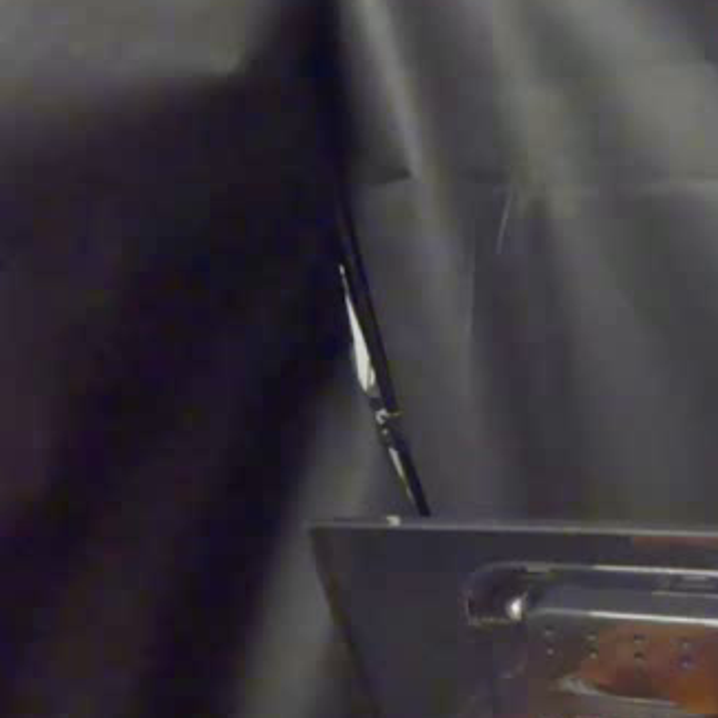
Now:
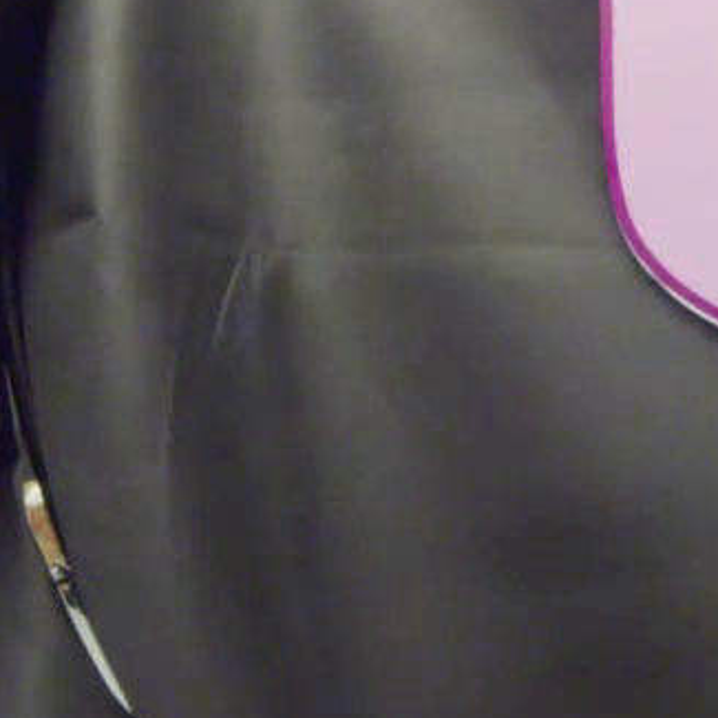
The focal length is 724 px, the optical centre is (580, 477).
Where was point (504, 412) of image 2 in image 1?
[706, 298]
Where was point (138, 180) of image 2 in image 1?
[428, 151]
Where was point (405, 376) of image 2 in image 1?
[633, 274]
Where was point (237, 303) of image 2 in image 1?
[510, 228]
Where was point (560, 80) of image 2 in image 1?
[717, 59]
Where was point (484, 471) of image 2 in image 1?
[694, 341]
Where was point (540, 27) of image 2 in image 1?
[695, 20]
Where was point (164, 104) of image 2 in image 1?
[435, 99]
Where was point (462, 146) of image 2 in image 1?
[655, 112]
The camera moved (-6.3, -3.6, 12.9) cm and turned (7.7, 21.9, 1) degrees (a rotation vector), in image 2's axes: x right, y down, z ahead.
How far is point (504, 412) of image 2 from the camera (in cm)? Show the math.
In image 1: (706, 298)
Lens distortion: too large to triangulate
Depth ≈ 34.5 cm
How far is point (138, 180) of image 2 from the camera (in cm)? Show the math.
In image 1: (428, 151)
Lens distortion: too large to triangulate
Depth ≈ 23.4 cm
